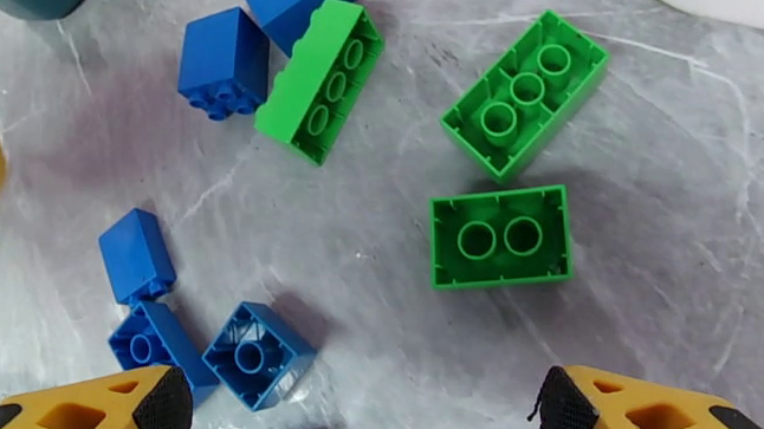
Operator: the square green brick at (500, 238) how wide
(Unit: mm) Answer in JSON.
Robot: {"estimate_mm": 31}
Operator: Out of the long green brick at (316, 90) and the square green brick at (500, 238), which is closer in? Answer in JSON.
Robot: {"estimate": "square green brick"}
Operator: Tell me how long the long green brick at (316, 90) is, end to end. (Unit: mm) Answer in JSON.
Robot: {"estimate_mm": 63}
